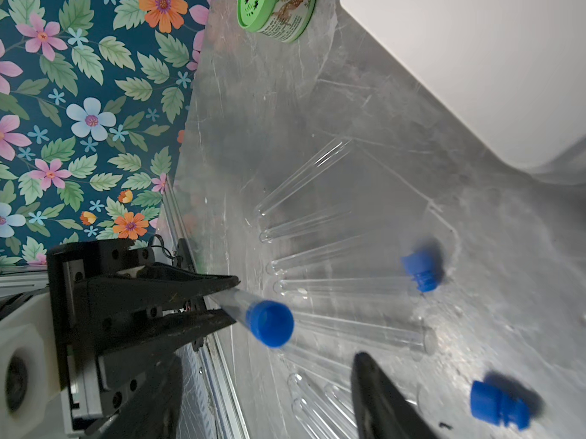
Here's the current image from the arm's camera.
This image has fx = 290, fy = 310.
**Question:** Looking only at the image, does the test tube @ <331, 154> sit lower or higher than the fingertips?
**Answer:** Higher

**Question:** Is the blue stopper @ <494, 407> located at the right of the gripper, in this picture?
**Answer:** Yes

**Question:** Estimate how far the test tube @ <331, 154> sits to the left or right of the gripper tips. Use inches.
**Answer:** Right: 2.4in

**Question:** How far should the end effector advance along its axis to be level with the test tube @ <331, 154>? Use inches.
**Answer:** 6.8in

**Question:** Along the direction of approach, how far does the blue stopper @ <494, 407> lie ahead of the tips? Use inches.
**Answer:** 0.7in

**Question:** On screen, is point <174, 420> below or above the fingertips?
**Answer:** Below

